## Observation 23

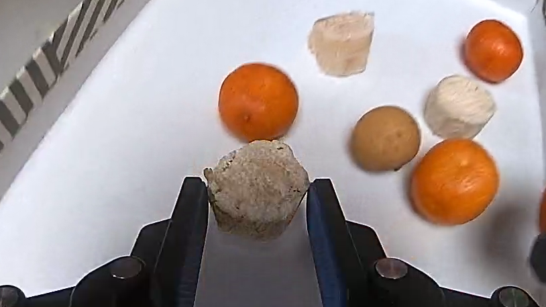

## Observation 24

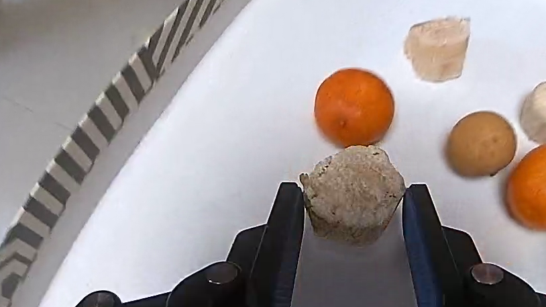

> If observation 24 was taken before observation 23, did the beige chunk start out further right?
yes
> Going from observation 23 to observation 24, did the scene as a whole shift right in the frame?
yes
